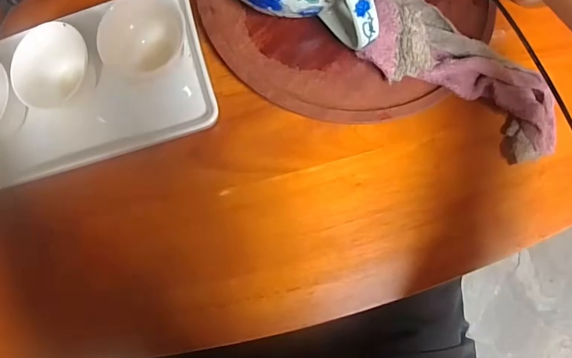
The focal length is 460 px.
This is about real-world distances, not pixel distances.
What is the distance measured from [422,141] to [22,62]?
1.006ft

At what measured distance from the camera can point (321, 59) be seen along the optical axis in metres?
0.328

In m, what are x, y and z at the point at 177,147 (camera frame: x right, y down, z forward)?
(-0.082, -0.022, 0.337)

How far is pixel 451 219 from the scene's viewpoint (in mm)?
335

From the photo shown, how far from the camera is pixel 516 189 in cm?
33.7

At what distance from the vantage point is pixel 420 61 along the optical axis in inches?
12.18

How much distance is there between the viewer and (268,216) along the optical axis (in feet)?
1.096

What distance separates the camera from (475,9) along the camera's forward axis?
13.03 inches

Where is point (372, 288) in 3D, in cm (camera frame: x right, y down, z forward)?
(6.3, 8.3, 33.1)

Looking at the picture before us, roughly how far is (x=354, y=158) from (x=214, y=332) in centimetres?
16.9

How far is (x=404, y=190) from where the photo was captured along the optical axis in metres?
0.337

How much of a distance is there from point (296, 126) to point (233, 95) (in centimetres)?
5.3

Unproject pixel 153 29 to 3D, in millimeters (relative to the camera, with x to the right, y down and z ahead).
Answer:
(-100, -108, 318)

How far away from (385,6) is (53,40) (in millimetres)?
245

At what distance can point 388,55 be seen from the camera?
12.14 inches

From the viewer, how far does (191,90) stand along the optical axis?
1.091 ft

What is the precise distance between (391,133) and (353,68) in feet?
0.191
